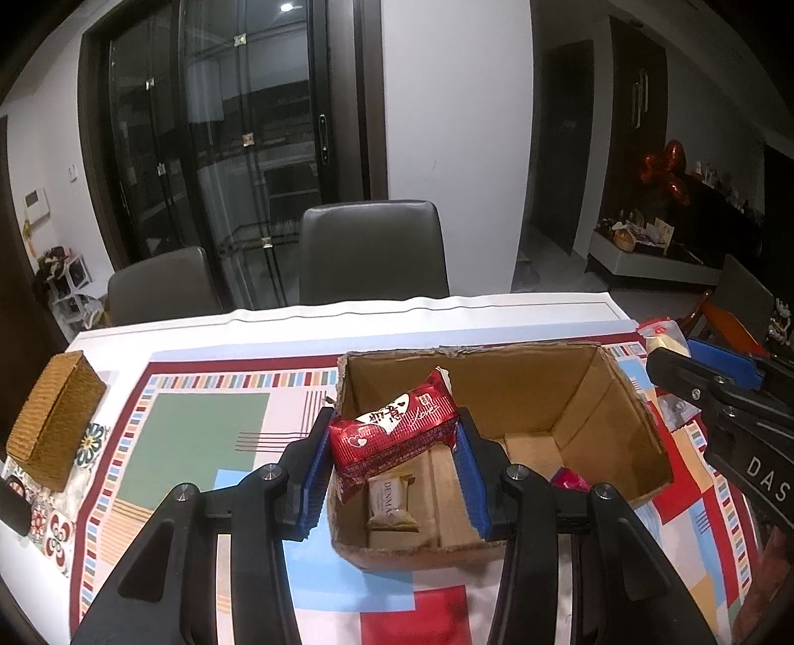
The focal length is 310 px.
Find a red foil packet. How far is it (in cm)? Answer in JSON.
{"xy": [392, 432], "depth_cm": 9.8}
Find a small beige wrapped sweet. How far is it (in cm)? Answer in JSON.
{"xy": [389, 506], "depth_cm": 24.1}
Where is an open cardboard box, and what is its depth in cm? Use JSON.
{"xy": [620, 406], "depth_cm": 20.0}
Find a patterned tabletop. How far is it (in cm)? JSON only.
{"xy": [199, 436], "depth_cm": 33.3}
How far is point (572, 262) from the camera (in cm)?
229.1
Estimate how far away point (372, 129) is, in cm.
93.9
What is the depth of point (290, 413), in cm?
37.0
